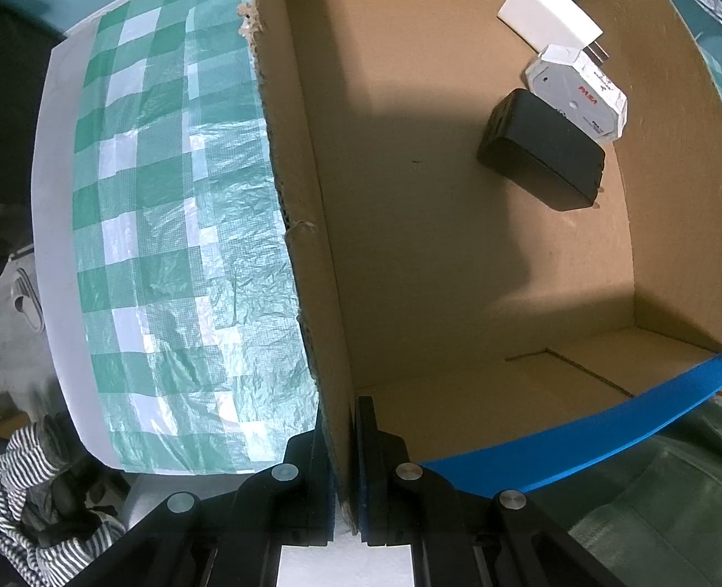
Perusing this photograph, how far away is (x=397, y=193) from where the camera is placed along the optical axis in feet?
0.591

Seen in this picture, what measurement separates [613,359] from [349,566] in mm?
614

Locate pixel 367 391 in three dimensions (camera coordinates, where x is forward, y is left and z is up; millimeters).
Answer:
(181, -4, -54)

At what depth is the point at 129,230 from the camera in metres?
0.175

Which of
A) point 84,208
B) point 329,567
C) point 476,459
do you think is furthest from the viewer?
point 329,567

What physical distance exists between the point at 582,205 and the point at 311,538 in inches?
7.62

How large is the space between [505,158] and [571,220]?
0.071 metres

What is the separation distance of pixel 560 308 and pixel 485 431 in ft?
0.391

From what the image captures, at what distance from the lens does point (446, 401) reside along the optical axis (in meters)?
0.152

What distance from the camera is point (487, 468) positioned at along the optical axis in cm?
9.3

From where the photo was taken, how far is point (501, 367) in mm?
182

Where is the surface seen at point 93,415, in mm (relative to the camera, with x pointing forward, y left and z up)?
(185, 205, -91)

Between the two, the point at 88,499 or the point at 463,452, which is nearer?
the point at 463,452

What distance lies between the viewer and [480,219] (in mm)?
184

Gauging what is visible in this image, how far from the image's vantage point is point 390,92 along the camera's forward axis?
0.569ft

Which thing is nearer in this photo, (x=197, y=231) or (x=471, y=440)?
(x=471, y=440)

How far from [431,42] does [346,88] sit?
0.227 ft

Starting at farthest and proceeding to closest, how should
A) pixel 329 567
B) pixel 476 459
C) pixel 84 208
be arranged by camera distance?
pixel 329 567 > pixel 84 208 > pixel 476 459

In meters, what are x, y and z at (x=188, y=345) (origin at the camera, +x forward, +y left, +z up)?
(0.185, 0.106, -0.031)

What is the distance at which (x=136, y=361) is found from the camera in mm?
184

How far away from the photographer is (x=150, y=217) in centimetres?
17.5

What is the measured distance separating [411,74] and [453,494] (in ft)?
0.686

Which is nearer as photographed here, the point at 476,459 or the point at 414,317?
the point at 476,459
